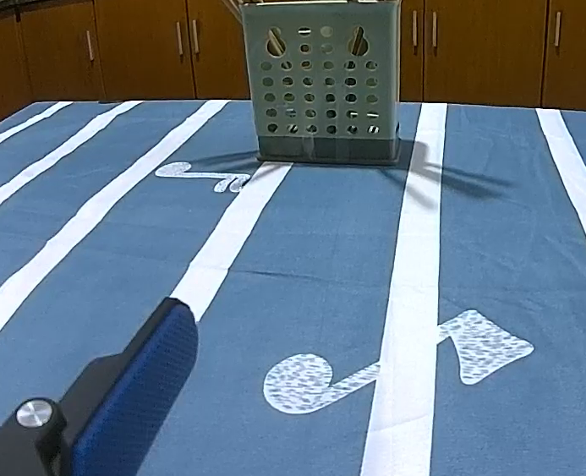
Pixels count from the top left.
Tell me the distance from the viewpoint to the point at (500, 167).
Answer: About 41.9 centimetres
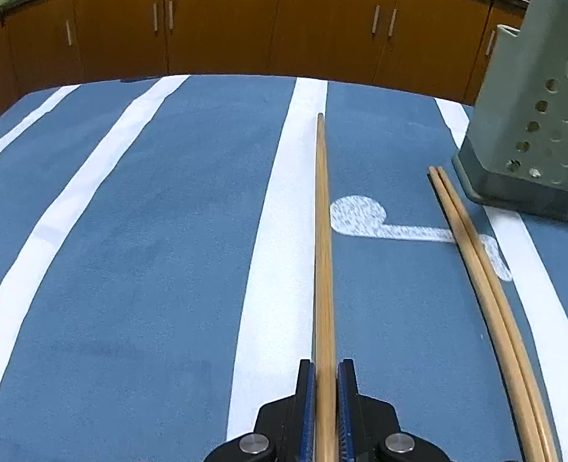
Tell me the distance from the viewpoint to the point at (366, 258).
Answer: About 16.8 centimetres
